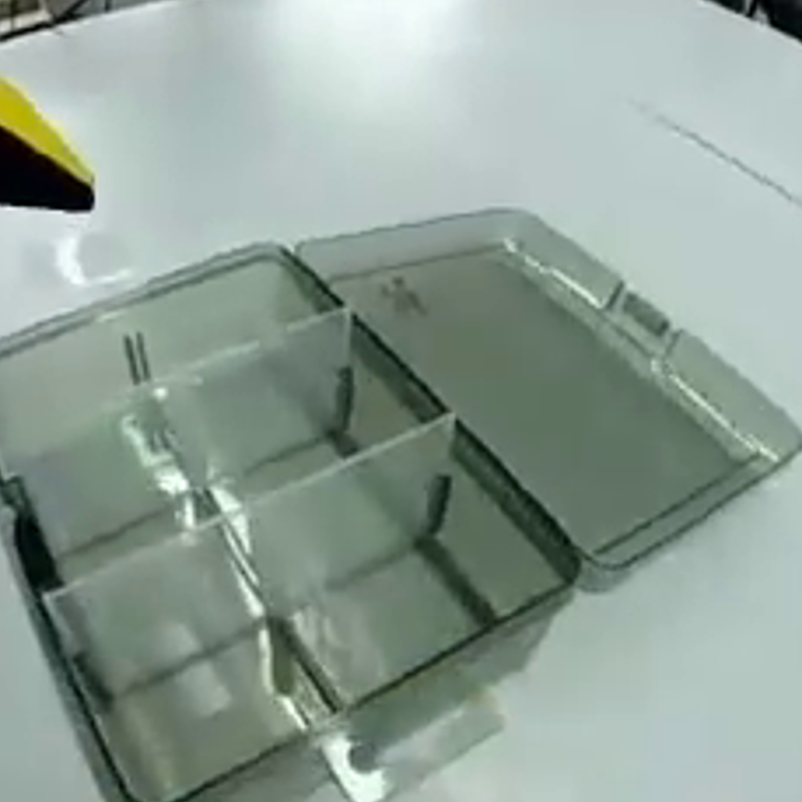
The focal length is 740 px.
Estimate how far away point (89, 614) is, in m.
0.161
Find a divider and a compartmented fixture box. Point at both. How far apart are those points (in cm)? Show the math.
Divider: pixel (148, 614), depth ~ 17.5 cm
Compartmented fixture box: pixel (309, 481), depth ~ 17.5 cm
Offset across the image ~ 5.2 cm
Depth offset = 17.5 - 17.5 = 0.0 cm
Total distance = sqrt(offset across the image**2 + depth offset**2) = sqrt(5.2**2 + 0.0**2) = 5.2 cm
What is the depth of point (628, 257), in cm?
34.5
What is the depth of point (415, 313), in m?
0.262
